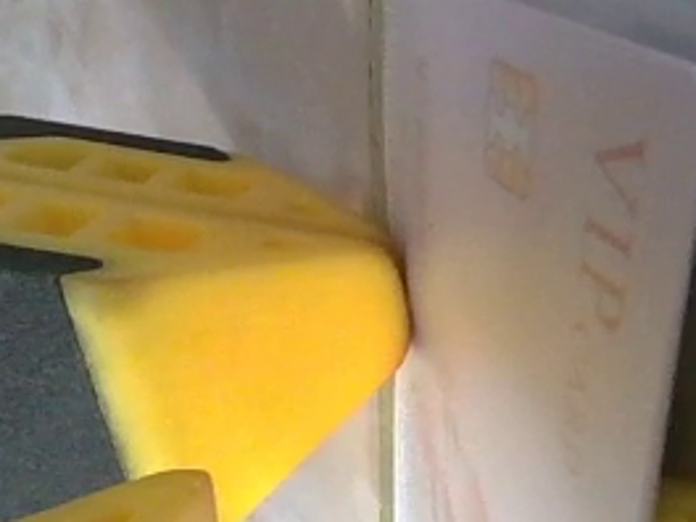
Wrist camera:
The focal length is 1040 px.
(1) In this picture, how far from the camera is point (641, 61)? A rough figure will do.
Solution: About 8 centimetres.
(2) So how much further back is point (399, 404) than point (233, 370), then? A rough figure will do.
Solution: About 3 centimetres.
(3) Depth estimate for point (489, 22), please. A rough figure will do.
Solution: About 9 centimetres.
